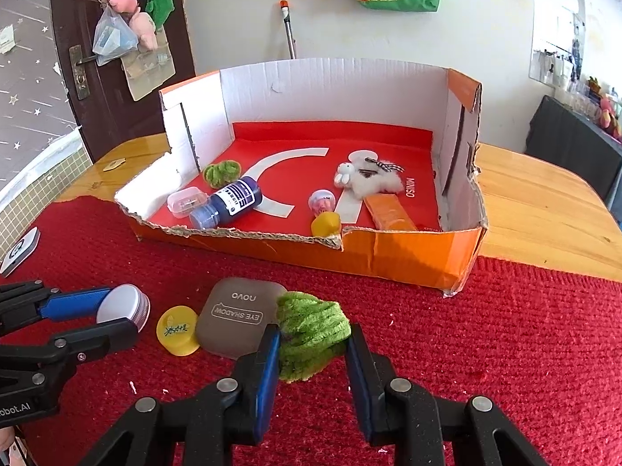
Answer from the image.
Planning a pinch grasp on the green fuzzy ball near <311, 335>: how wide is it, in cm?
about 2.8cm

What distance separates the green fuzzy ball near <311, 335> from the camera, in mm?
about 105mm

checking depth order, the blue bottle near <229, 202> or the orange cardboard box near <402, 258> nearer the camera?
the orange cardboard box

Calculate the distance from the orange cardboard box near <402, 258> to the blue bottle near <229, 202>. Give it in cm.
about 13.0cm

